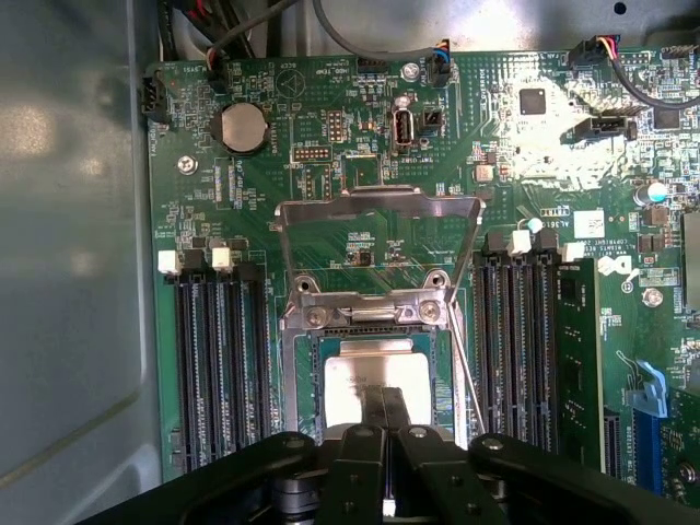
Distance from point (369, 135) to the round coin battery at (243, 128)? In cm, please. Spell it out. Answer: five centimetres
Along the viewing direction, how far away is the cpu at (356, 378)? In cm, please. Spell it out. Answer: seventeen centimetres
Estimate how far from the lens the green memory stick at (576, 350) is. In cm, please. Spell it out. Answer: sixteen centimetres
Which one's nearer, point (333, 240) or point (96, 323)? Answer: point (96, 323)
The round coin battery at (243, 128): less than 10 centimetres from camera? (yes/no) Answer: no
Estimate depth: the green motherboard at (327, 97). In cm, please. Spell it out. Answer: eighteen centimetres
